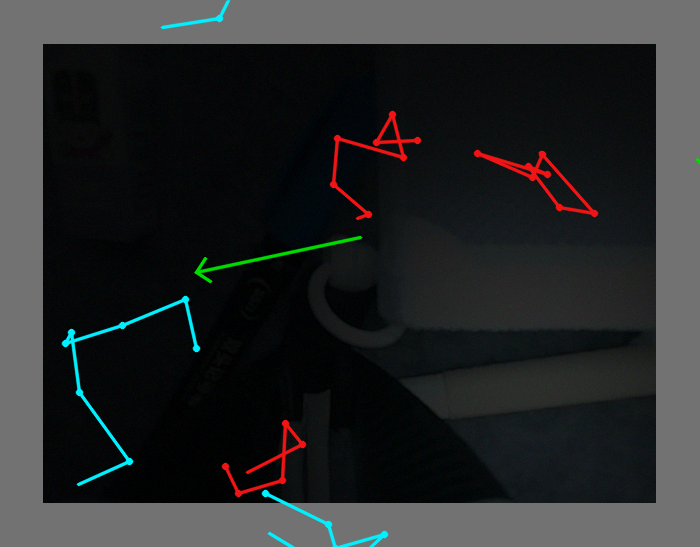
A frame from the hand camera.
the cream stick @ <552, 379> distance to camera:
123 mm
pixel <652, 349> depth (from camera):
122 mm
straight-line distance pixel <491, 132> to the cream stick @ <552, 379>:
61 mm
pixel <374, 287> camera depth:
118 mm
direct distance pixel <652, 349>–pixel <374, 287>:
69 mm
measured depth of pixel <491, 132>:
110 mm
